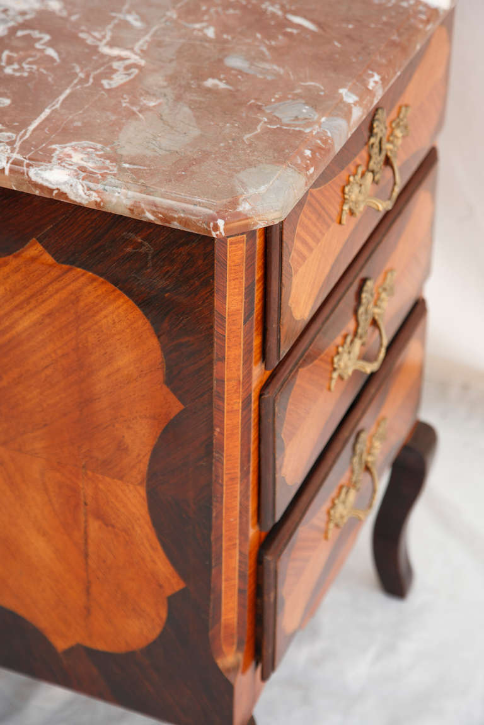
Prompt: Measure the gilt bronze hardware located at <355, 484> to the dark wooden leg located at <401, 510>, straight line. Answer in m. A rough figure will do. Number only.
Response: 0.24

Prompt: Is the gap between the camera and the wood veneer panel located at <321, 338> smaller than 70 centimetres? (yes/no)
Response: No.

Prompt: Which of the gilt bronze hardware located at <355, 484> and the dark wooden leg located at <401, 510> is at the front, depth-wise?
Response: gilt bronze hardware

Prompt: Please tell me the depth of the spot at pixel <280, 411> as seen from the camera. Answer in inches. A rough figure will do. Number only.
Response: 45

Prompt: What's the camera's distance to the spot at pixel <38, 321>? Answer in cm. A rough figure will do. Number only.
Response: 110

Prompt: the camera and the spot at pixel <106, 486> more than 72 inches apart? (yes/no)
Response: No.

